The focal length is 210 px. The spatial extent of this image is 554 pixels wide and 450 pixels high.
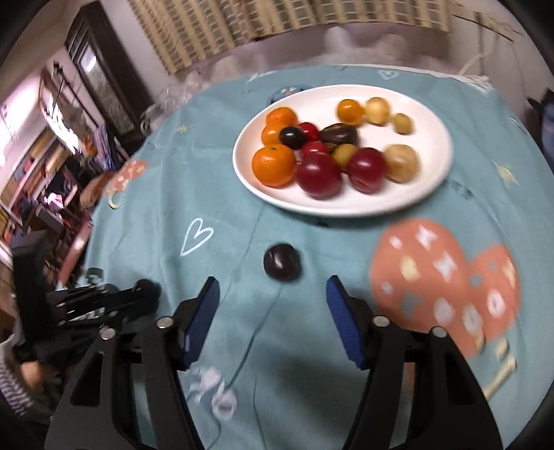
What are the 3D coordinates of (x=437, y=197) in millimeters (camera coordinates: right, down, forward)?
(154, -27, 157)

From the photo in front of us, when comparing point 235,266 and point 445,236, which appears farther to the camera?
point 235,266

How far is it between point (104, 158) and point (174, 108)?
1.10m

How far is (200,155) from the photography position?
1.072 feet

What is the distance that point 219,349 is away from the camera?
15.0 cm

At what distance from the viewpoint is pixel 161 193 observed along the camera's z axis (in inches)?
11.77

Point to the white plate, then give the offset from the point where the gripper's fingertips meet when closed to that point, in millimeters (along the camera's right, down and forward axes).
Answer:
(432, 180), offset (127, -74, 6)

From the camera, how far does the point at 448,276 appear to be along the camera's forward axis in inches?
4.70

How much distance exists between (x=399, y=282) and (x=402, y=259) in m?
0.02

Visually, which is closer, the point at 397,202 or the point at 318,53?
the point at 397,202

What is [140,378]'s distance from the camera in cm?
14.5

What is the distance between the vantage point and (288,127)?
0.21 meters

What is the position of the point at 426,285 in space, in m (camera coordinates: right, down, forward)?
(0.113, 0.044, 0.125)

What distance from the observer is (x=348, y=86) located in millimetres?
263

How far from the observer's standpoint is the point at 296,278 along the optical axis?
16.7cm

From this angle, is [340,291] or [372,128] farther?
[372,128]

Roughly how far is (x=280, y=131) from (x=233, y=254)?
0.14 metres

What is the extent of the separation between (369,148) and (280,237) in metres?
0.11
